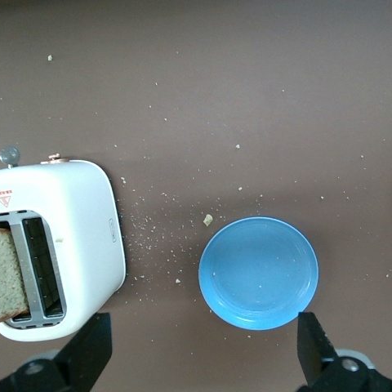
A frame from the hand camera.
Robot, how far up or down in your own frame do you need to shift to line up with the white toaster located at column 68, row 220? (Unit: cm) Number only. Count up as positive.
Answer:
1.7
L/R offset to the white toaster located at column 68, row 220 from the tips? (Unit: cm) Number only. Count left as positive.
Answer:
18.1
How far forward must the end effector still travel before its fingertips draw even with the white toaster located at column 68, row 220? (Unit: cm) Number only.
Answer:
22.0
